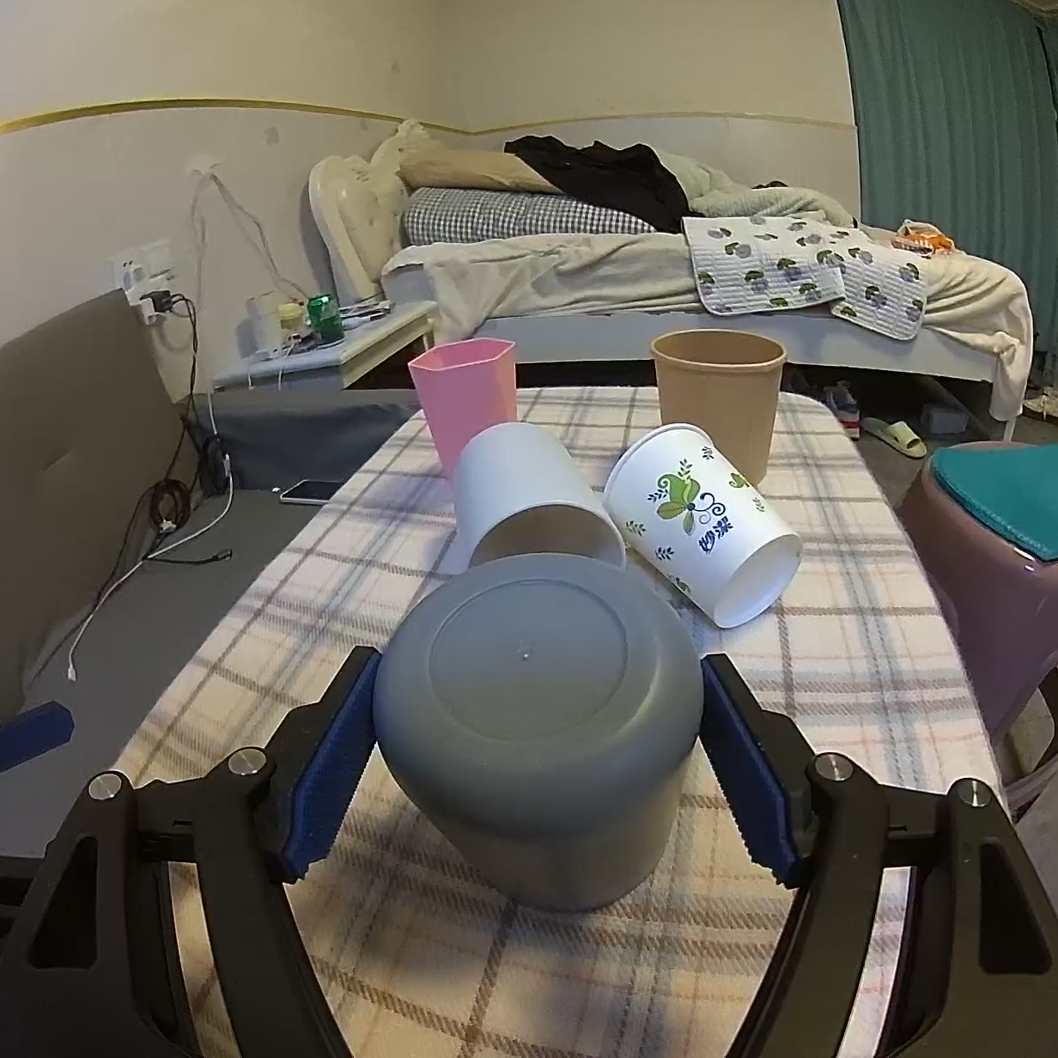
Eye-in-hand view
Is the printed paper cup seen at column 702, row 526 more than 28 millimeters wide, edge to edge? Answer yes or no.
yes
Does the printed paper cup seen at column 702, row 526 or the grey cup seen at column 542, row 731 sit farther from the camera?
The more distant is the printed paper cup.
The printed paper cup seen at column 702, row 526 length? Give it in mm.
Around 101 millimeters, longest side.
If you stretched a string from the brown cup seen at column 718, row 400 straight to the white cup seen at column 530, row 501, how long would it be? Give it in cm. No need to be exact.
approx 15 centimeters
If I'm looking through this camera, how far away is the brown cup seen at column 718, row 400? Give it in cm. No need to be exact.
Depth: 29 centimeters.
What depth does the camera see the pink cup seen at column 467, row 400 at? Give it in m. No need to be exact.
I'd say 0.31 meters.
